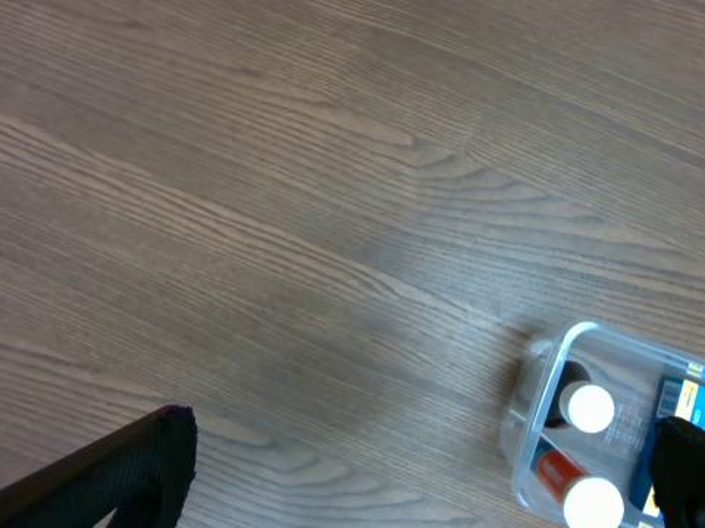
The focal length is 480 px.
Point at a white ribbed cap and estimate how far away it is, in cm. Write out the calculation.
Pixel: (601, 500)
Endpoints: (564, 502), (623, 502)
Span in pixels = 623 - 564 = 59 px
Real span ≈ 3.3 cm
Depth = focal length · real span / span in pixels = 480 · 3.3 / 59 = 26.8 cm
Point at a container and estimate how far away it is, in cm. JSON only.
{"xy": [649, 374], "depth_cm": 42.1}
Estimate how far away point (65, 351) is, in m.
0.383
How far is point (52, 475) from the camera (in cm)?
6.4
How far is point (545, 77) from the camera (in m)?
0.441
